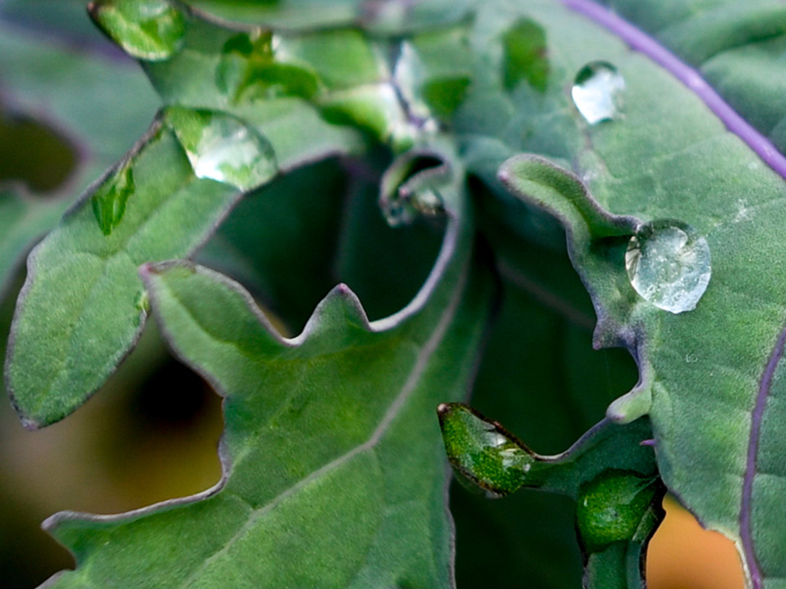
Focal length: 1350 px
What's the z-distance of the green leaf seen at (149, 222) from the camera?
Answer: 3.3 in
What's the z-distance of the water droplet seen at (222, 148) from the camera?
Answer: 3.5 in
What's the z-distance of the surface at (759, 325) from the camera?
Answer: 3.1 in
What's the z-distance of the surface at (775, 454) from the camera?
Answer: 3.0 in
What's the z-distance of the surface at (407, 373) from the camera?
Answer: 3.5 in
What's the z-distance of the surface at (350, 108) from the camera?
Answer: 3.8 in
Length of the straight line joining the water droplet seen at (222, 148) and the green leaf seen at (149, 222)?
Answer: 0.3 in
If you measured straight from the surface at (759, 325) to the surface at (775, 454) with a ruler, what would you get?
Answer: 0.3 in
